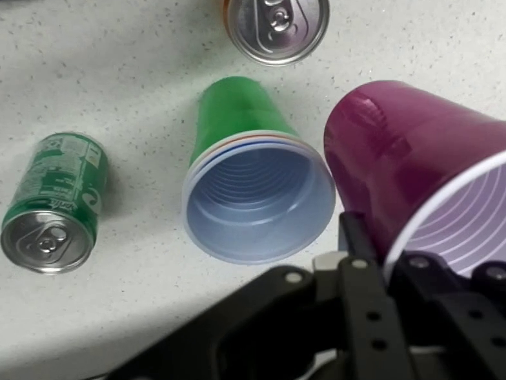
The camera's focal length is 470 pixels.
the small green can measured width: 54 mm
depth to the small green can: 299 mm
